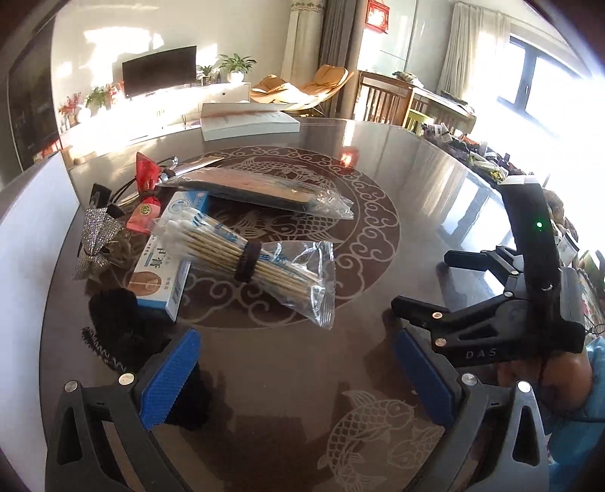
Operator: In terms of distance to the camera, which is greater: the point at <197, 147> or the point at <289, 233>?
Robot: The point at <197, 147>, it's more distant.
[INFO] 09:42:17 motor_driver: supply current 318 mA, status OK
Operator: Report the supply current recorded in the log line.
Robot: The supply current recorded is 318 mA.
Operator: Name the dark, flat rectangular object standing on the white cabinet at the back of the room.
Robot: A television.
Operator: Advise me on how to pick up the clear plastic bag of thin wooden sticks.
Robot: Grip it gently around the middle, across the sticks.
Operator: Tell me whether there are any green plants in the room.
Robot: Yes, there are.
